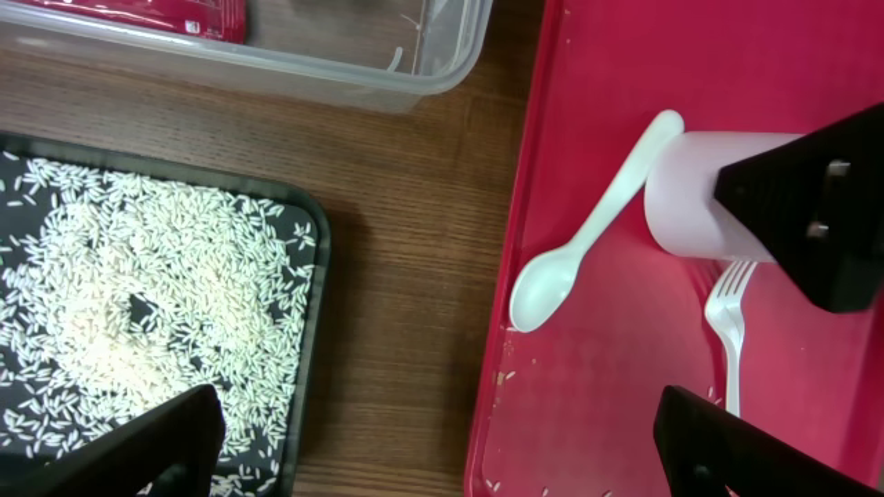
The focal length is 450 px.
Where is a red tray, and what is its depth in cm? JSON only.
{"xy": [756, 64], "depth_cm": 27.9}
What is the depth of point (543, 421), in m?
0.276
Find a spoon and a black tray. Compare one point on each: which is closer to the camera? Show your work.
Spoon: at (544, 282), depth ≈ 26.0 cm
Black tray: at (22, 145), depth ≈ 21.0 cm
Compare the depths: 21.0 < 26.0
Answer: black tray
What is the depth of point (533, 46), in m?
0.256
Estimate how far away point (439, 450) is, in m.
0.269
